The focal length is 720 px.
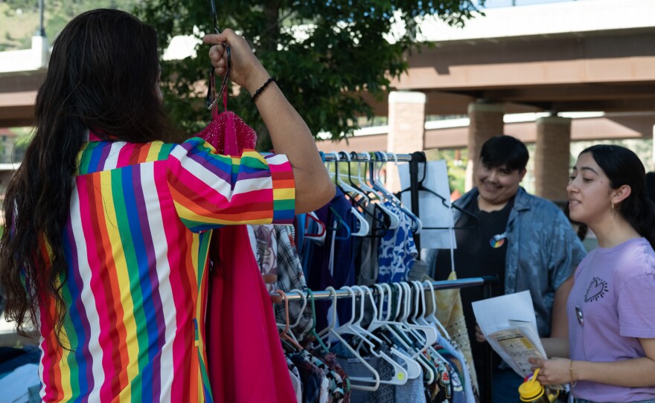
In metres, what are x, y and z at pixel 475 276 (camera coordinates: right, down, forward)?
(0.82, 0.41, 3.97)

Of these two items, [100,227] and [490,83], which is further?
[490,83]

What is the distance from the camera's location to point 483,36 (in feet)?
53.7

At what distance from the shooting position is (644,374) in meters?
2.57

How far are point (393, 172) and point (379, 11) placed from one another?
33.1 ft

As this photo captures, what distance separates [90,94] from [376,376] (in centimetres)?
152

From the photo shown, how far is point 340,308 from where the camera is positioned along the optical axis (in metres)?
2.94

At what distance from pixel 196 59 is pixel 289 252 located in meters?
4.45

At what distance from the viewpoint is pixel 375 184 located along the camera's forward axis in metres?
3.37

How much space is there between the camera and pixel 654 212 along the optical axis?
9.25 ft

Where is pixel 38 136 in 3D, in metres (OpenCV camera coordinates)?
(-0.69, -0.16, 1.71)

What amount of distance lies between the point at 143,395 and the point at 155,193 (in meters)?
0.48

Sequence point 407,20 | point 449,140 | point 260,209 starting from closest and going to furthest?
point 260,209 < point 407,20 < point 449,140

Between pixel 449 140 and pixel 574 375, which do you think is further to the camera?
pixel 449 140

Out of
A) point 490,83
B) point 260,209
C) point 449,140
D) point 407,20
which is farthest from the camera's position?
point 449,140

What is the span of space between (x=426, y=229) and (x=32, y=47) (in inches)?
689

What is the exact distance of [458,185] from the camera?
51.2 metres

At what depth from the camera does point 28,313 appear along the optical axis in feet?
6.21

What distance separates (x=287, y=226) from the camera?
9.10 ft

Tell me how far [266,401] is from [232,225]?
0.47 meters

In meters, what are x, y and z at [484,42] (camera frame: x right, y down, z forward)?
(3.76, -3.80, 17.16)

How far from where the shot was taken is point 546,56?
16781 mm

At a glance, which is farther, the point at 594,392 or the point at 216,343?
the point at 594,392
